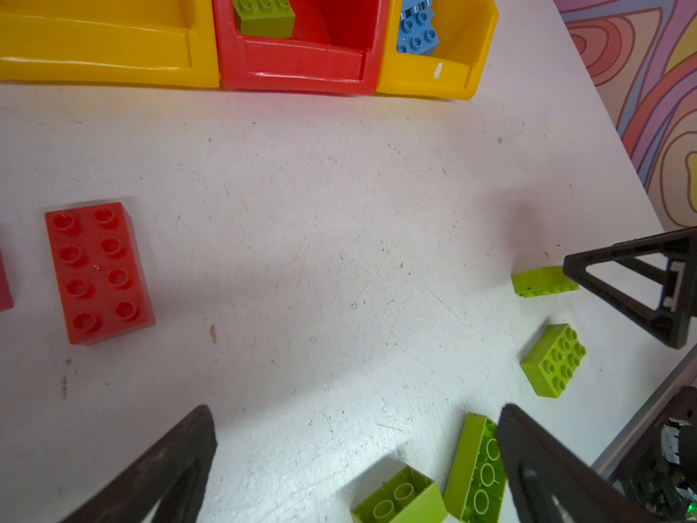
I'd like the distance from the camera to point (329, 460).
Approximately 188 millimetres

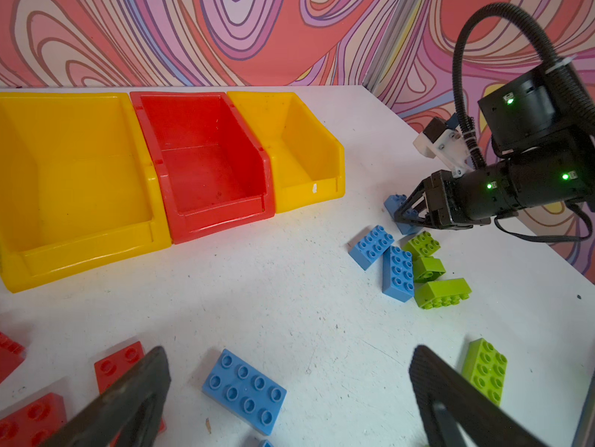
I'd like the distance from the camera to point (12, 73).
Approximately 359 millimetres

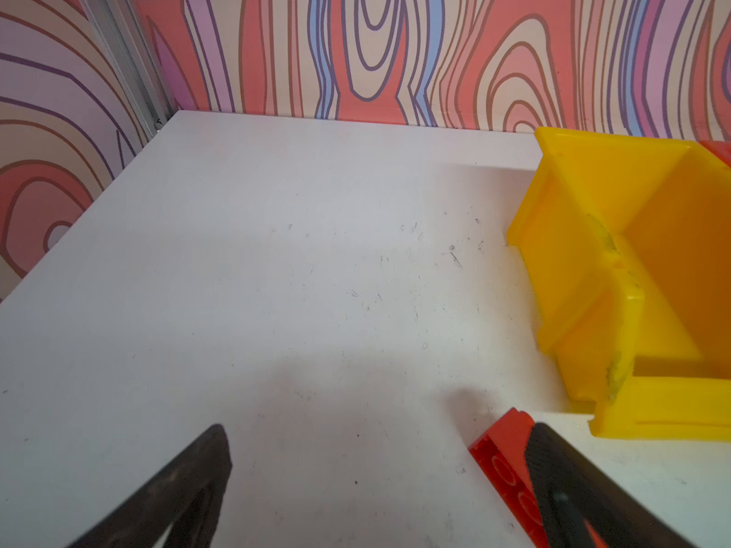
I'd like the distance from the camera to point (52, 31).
Approximately 289 millimetres

